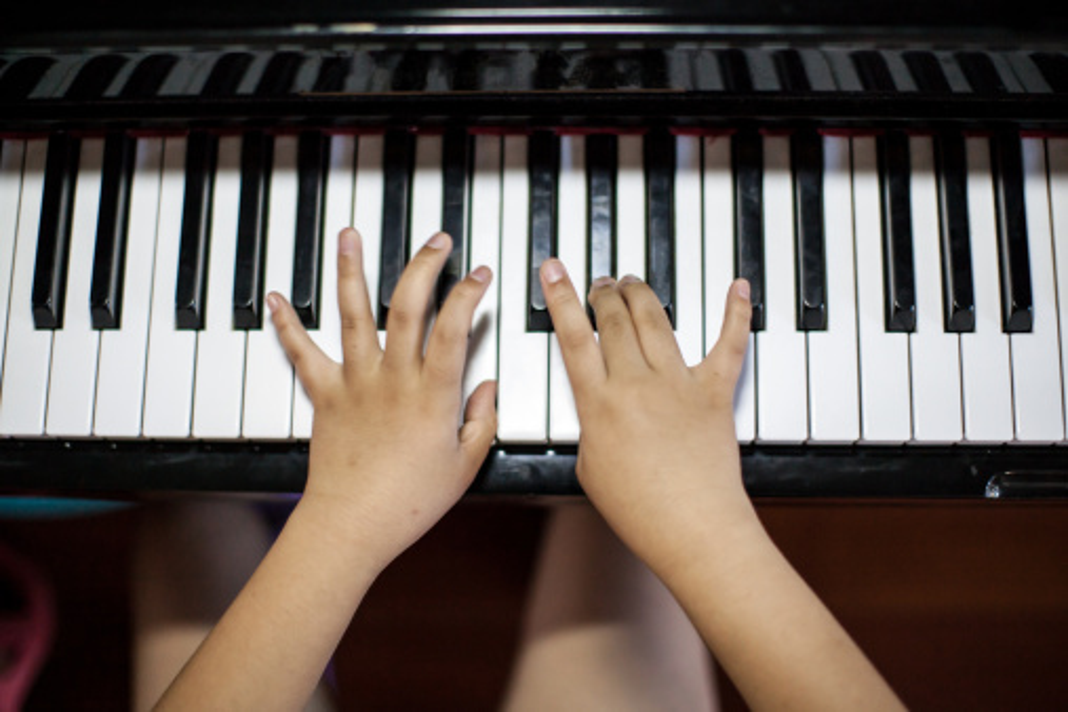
Distance from camera: which is greater, point (470, 576) or point (1058, 439)?
Answer: point (470, 576)
Tell me how far it is between the white piano key at pixel (578, 279) and the black piano key at pixel (1012, 234).
Answer: 20.7 cm
Does the black piano key at pixel (1012, 234) fall at a range of less than 30 cm from the camera? (yes/no)
Answer: no
Need depth of the white piano key at pixel (578, 279) from the camera.
Answer: 45.3 cm
How far away does point (196, 182) sit from the point where this was shot?
Answer: 46.3 cm
